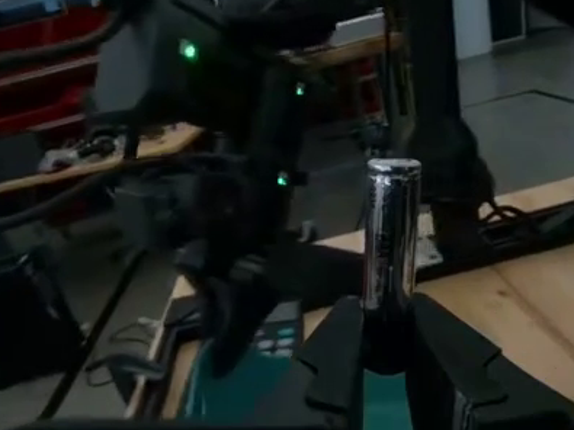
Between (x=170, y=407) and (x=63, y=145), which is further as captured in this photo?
(x=63, y=145)

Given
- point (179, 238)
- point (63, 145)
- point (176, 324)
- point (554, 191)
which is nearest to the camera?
point (179, 238)

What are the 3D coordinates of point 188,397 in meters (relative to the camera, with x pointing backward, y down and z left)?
(-0.442, 0.171, 0.092)

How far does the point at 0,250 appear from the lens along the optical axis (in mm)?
2757

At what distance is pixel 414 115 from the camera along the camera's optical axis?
1.639 ft

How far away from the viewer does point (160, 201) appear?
25.5cm

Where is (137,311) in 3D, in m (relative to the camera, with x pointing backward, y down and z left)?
(-2.442, 0.494, 0.755)

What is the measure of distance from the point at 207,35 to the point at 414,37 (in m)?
0.29

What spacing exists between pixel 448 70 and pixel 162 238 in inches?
14.20

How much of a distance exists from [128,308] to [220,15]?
2.43m

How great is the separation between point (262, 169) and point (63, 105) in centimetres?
320.9

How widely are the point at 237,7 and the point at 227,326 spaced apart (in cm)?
19.5

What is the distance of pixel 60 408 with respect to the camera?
6.140ft

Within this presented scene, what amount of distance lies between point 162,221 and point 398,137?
34.1 centimetres

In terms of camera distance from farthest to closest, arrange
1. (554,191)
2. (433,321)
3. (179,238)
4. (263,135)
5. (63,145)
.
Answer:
(63,145), (554,191), (263,135), (179,238), (433,321)

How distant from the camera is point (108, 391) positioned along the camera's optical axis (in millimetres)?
1894

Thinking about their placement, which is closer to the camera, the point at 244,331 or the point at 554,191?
the point at 244,331

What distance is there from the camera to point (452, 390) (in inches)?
2.44

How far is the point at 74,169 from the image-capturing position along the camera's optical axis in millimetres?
2340

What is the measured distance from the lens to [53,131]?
120.79 inches

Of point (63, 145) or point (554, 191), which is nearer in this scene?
point (554, 191)

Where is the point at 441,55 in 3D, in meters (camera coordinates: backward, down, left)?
(-0.476, -0.163, -0.158)

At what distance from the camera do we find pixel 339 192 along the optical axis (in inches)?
121.33
